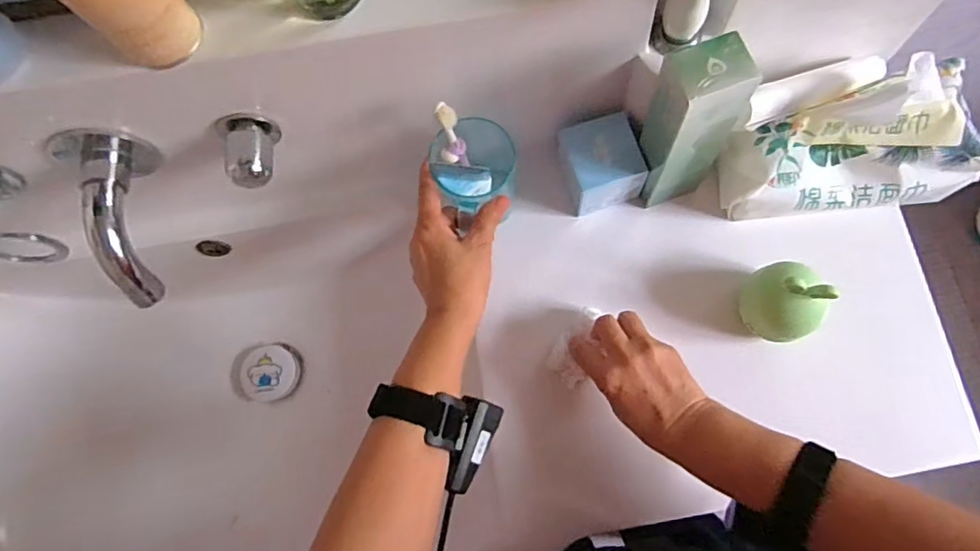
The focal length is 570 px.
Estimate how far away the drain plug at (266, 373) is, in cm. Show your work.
Endpoints: (237, 373), (302, 373)
True size ≈ 7.4 cm
Size in the image = 302 - 237 = 65 px
Distance = focal length × true size / size in the image = 570 × 7.4 / 65 = 64.9 cm
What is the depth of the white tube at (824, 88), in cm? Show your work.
Endpoints: (750, 108), (886, 65)
True size ≈ 12.0 cm
Size in the image = √((886 - 750)² + (108 - 65)²) = 143 px
Distance = focal length × true size / size in the image = 570 × 12.0 / 143 = 47.8 cm
